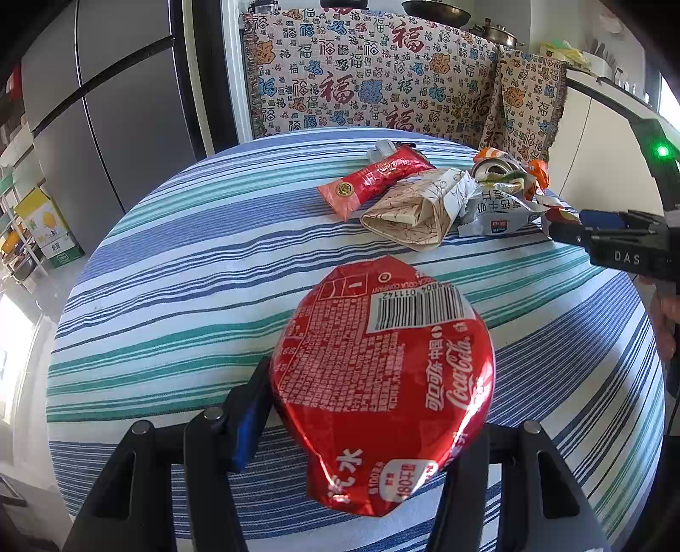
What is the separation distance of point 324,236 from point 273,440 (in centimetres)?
14.0

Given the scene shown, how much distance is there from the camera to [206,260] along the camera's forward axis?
172mm

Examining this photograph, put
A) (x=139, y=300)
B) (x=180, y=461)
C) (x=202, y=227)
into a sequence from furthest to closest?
(x=202, y=227) > (x=139, y=300) > (x=180, y=461)

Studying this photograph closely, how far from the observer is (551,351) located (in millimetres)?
123

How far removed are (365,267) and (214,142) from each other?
2.809 feet

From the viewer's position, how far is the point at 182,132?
630 millimetres

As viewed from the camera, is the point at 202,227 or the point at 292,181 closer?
the point at 202,227

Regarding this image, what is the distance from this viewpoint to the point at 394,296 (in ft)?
0.329

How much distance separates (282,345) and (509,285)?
16.2 cm

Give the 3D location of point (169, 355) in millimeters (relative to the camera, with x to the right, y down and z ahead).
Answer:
(-94, 36, 123)

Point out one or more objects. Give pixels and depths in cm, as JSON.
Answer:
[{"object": "folded paper wrapper", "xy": [420, 207], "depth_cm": 16.0}, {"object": "crushed red Coca-Cola can", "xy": [382, 364], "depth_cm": 7.9}, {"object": "striped tablecloth", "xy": [178, 272], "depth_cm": 16.4}, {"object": "red sachet", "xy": [373, 178], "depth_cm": 20.5}]

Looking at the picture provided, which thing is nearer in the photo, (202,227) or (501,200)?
(501,200)

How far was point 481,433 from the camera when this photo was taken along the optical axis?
0.201ft

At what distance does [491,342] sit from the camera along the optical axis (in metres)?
0.077

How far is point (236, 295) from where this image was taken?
0.497ft

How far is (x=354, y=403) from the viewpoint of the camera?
0.072 metres

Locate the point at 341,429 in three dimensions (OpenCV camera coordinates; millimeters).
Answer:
(2, 39, 67)

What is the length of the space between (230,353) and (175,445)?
6.8 cm
